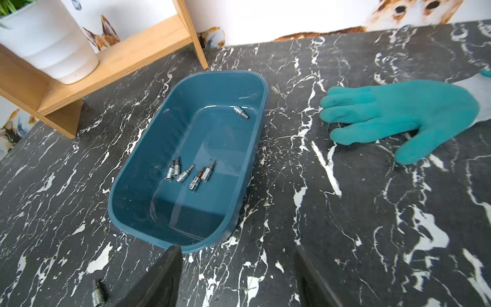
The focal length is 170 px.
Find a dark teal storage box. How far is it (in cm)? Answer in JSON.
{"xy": [197, 129], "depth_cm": 32.1}
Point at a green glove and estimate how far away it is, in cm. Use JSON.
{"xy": [433, 107], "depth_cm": 21.7}
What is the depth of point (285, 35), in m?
0.43
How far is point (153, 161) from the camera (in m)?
0.27
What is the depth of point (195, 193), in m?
0.26
